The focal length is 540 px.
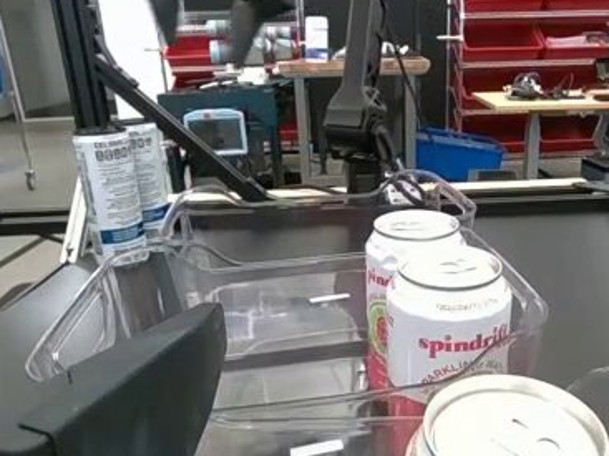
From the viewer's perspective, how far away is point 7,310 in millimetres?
551

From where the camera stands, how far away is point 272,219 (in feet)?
2.504

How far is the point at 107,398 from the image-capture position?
0.071 m

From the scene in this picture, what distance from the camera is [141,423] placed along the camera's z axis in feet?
0.259

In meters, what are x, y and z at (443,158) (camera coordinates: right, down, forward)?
(0.598, -0.298, 2.240)

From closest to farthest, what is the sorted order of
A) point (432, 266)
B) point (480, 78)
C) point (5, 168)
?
point (432, 266)
point (480, 78)
point (5, 168)

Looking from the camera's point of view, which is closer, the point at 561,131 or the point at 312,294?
the point at 312,294

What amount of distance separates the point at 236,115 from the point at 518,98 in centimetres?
120.0

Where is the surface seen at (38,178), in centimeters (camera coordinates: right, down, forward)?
(-165.2, -31.3, 359.2)

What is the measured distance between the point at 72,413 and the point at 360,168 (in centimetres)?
69.2

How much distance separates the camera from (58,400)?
6.9 cm

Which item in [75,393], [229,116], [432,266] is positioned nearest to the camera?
[75,393]

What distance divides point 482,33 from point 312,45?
3.303ft

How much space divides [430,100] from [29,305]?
265.5 centimetres

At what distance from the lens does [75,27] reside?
66.8 cm

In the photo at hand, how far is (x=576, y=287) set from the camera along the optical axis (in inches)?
20.16

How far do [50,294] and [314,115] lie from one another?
1.950 metres

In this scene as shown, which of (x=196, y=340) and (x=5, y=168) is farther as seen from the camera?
(x=5, y=168)

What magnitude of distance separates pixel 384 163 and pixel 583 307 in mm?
352

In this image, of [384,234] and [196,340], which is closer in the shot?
[196,340]

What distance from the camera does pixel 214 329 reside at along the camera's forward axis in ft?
0.340

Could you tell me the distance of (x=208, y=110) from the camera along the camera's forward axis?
2.392m

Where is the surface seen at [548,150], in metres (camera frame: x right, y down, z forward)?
(1.247, -0.400, 2.609)
